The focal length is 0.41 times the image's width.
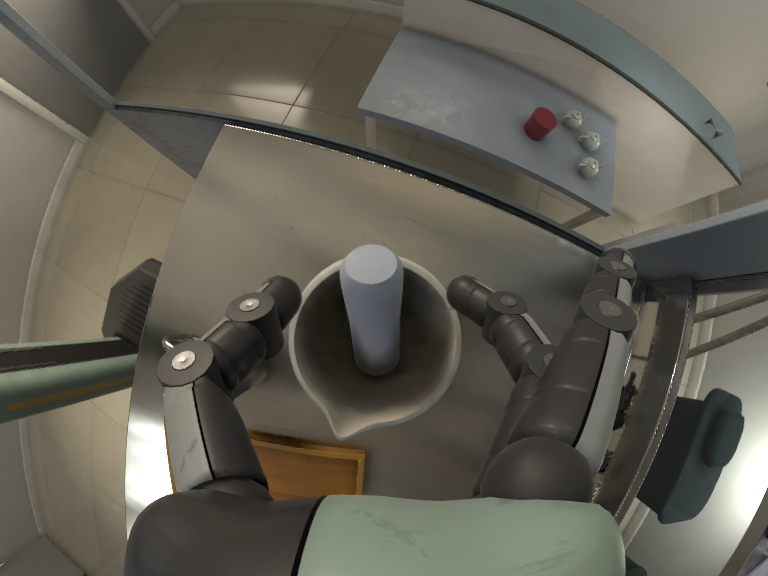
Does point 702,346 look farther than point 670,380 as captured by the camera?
Yes

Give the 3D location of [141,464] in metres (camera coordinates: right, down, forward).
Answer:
(-0.383, 0.279, 0.342)

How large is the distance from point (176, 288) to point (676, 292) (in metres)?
0.69

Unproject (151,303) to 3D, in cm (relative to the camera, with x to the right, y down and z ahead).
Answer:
(-32.6, 2.2, 36.2)

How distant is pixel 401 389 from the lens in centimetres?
28.8

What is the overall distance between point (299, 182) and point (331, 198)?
49 millimetres

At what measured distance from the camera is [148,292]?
3.098 feet

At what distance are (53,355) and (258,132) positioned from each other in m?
0.87

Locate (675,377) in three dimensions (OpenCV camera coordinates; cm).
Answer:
(37.7, 11.6, 27.5)

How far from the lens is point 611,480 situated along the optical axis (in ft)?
0.99

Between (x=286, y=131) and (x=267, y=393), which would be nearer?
(x=267, y=393)

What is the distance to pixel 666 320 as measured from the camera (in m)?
0.32

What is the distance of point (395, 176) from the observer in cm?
38.2

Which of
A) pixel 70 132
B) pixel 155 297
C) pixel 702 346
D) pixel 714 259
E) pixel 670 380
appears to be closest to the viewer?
pixel 714 259

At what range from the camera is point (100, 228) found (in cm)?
120.8

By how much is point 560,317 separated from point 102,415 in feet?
6.63

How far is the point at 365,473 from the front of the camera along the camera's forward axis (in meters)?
0.35

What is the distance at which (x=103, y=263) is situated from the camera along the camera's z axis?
3.924ft

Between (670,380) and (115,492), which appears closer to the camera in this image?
(670,380)

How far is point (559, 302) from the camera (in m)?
0.38

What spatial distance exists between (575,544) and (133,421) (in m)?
0.55

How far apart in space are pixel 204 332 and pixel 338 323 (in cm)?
19.4

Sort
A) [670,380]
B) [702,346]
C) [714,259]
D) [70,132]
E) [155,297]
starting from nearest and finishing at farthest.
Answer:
[714,259]
[670,380]
[155,297]
[702,346]
[70,132]
